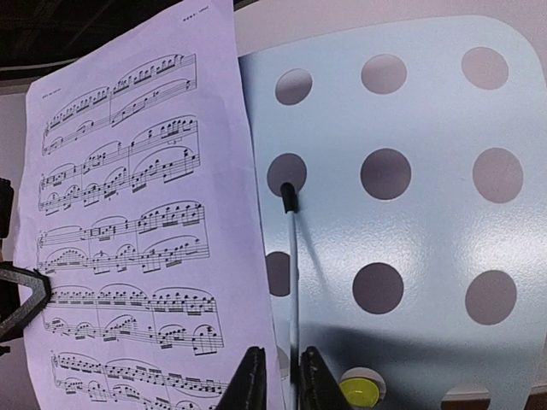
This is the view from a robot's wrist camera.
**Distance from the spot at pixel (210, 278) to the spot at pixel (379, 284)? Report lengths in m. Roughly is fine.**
Roughly 0.08 metres.

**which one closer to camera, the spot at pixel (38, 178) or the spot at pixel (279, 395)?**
I'd say the spot at pixel (279, 395).

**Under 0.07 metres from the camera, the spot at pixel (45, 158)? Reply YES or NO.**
NO

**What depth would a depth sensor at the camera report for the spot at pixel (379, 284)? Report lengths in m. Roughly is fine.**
0.10 metres.

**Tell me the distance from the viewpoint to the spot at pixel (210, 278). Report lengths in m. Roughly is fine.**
The spot at pixel (210, 278) sits about 0.13 metres away.

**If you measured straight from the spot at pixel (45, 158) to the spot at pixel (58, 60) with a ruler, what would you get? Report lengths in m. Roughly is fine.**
Straight line: 3.24 metres.

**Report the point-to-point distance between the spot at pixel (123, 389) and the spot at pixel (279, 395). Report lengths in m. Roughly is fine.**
approx 0.10 metres

